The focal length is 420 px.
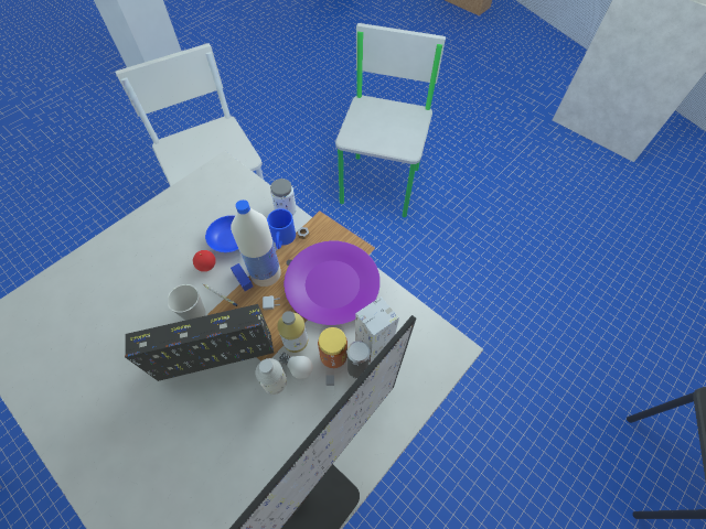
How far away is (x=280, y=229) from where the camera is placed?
3.955 ft

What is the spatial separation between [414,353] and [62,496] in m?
1.642

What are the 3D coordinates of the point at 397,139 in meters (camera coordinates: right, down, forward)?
(0.227, -0.636, 2.145)

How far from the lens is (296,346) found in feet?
3.492

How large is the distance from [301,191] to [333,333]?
1.690m

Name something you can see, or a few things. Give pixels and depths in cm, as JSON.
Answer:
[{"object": "mug", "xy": [279, 222], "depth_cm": 128.8}, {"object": "block", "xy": [242, 277], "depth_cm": 118.1}, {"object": "box", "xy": [200, 343], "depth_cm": 93.9}]

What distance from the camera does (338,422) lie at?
58.0 cm

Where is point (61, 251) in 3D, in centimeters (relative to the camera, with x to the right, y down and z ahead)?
(-161.0, -7.0, 233.0)

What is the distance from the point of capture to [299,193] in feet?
8.381

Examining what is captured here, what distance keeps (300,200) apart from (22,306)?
1572 mm

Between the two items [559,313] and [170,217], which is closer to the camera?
[170,217]

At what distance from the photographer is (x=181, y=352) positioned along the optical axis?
3.125ft

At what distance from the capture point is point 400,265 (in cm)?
229.6

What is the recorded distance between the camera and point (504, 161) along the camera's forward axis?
270.0 centimetres

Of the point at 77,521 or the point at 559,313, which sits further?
the point at 559,313

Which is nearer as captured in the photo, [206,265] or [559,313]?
[206,265]

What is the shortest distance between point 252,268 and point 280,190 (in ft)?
0.859

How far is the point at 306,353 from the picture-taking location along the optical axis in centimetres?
110.0
